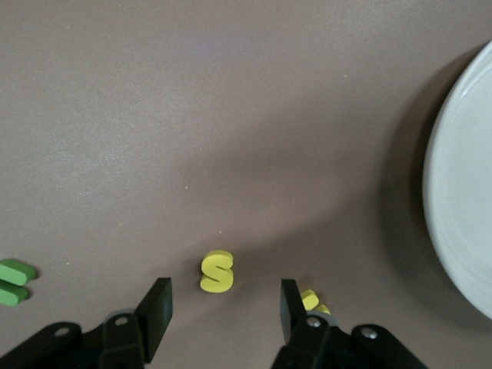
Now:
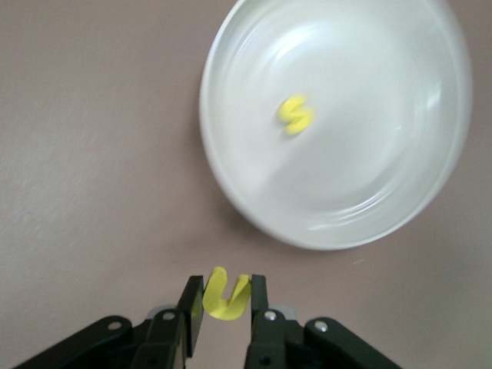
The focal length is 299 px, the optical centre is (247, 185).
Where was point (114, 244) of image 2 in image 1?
[266, 244]
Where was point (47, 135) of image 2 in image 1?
[243, 103]
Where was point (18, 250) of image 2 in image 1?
[167, 218]
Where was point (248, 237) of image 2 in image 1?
[410, 283]
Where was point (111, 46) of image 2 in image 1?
[344, 27]
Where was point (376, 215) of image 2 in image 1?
out of view
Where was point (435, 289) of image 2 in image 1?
out of view
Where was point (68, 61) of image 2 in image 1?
[295, 31]
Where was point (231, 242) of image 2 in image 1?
[389, 282]
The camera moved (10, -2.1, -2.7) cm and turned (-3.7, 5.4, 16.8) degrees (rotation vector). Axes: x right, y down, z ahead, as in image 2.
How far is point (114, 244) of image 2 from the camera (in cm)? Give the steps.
Same point in image 1: (266, 244)
Lens distortion: small
With the camera's turn undone = (266, 244) rotated by (3.7, -5.4, -16.8) degrees = (251, 220)
Disparity in x = 251 − 114 = 137 px
Pixels from centre = 251 − 247 = 4 px
Depth = (focal length × move right − pixels from centre × move ahead) / disparity = (299 × 10 − 4 × (-2.7)) / 137 = (2990 − (-10.8)) / 137 = 3000.8 / 137 = 21.9 cm
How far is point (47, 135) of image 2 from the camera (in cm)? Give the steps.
Same point in image 1: (243, 103)
Lens distortion: small
With the camera's turn undone = (243, 103) rotated by (3.7, -5.4, -16.8) degrees = (188, 90)
Disparity in x = 188 − 47 = 141 px
Pixels from centre = 188 − 247 = -59 px
Depth = (focal length × move right − pixels from centre × move ahead) / disparity = (299 × 10 − (-59) × (-2.7)) / 141 = (2990 − 159.3) / 141 = 2830.7 / 141 = 20.1 cm
